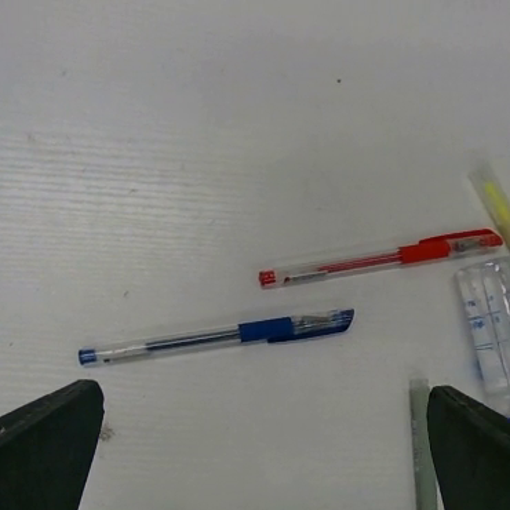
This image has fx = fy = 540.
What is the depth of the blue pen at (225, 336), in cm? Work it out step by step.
Physical size ≈ 14.7 cm
Edge pixels: (79, 355), (351, 320)
Size in pixels = sqrt((351 - 79)^2 + (355 - 320)^2) = 274 px
Distance from the camera = focal length * physical size / size in pixels = 540 * 14.7 / 274 = 29.0 cm
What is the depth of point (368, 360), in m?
0.310
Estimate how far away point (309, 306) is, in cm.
30.5
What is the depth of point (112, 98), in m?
0.292
